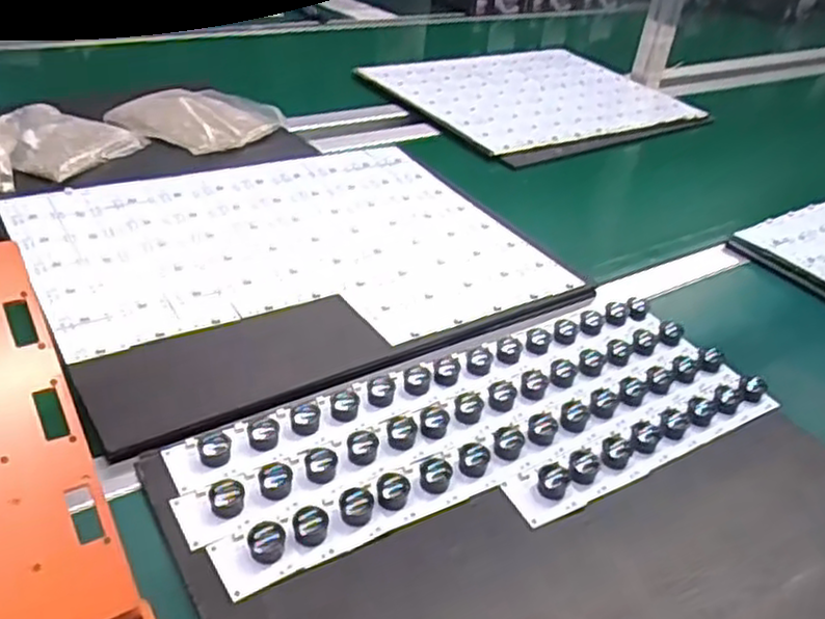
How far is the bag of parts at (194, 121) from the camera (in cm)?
98.2
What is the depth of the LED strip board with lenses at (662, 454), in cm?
58.8
